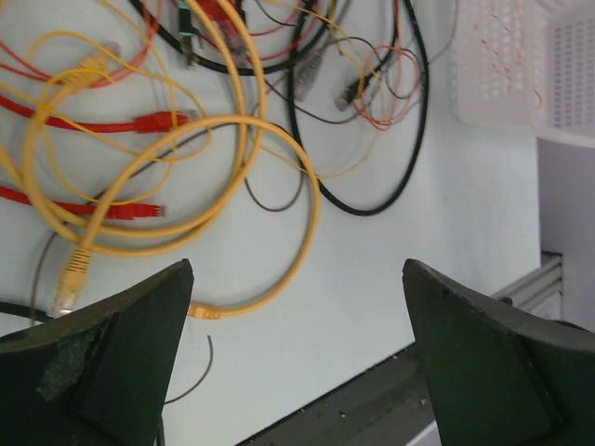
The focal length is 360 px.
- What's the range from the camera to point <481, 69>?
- Close to 412 millimetres.
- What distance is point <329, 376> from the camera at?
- 369 millimetres from the camera.
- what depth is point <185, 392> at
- I'd estimate 283 millimetres.
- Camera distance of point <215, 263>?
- Point <215, 263> sits about 292 millimetres away.
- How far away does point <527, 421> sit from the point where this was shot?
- About 69 millimetres.
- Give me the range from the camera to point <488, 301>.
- Depth: 98 millimetres.
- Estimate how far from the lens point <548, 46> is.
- Around 599 millimetres.
